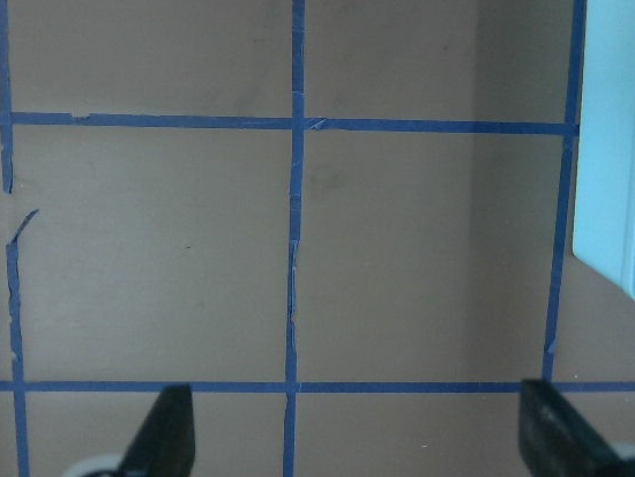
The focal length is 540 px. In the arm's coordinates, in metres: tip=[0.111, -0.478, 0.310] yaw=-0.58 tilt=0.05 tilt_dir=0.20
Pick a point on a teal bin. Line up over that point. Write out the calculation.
Teal bin: at (627, 210)
Going straight down, the gripper lands at: (313, 239)
Error right in the picture ≈ 0.231 m
Error up in the picture ≈ 0.028 m
Picture right, in the arm's axes = (cos(yaw), sin(yaw)) = (cos(-0.58), sin(-0.58)) = (0.836, -0.548)
Picture up, in the arm's axes = (-sin(yaw), cos(yaw)) = (0.548, 0.836)
Move = error right × picture right + error up × picture up = 0.231 × (0.836, -0.548) + 0.028 × (0.548, 0.836) = (0.208, -0.103) m
Goal = tip + move = (0.111, -0.478) + (0.208, -0.103) = (0.319, -0.581) m
Length of the move = √(0.208² + (-0.103)²) = 0.232 m
Lined up already (within 0.02 m)? 0.232 ≥ 0.02, so no
